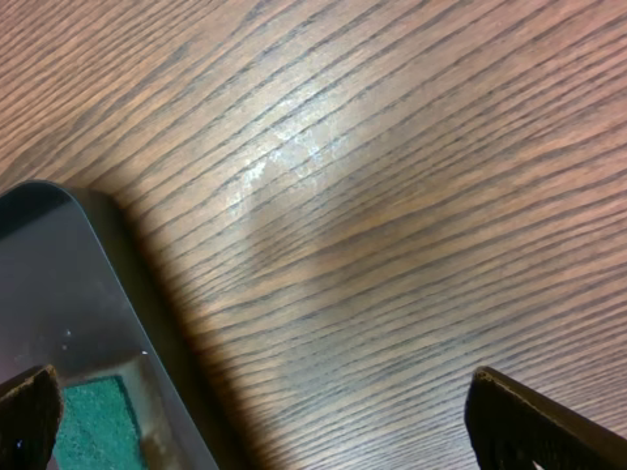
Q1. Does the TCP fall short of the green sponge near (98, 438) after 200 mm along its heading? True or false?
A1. false

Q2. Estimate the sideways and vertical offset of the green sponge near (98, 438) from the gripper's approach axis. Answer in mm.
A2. It's 87 mm left and 121 mm down.

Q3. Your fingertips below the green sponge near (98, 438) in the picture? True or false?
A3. False.

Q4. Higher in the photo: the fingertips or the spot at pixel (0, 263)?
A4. The spot at pixel (0, 263) is higher in the photo.

